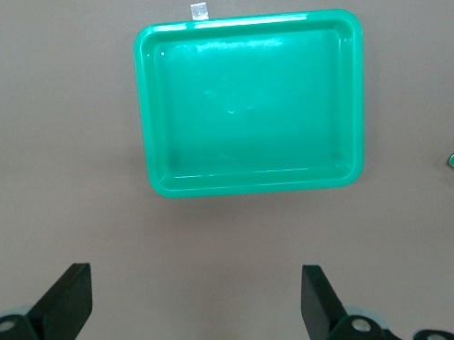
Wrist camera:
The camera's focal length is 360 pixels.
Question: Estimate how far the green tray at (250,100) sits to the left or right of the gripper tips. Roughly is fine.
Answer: It's 6 centimeters to the right.

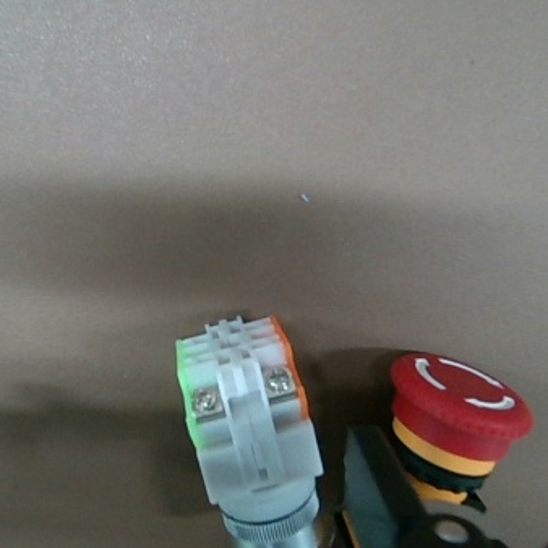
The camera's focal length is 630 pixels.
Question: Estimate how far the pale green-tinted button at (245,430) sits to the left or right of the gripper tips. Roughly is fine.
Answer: It's 2 centimeters to the right.

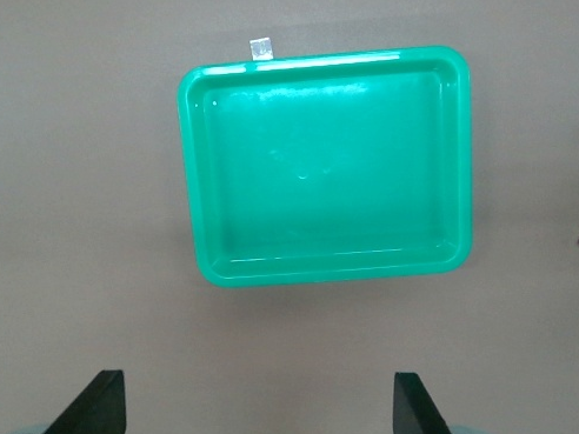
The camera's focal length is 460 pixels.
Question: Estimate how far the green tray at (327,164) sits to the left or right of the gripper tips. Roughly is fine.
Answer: It's 6 centimeters to the right.

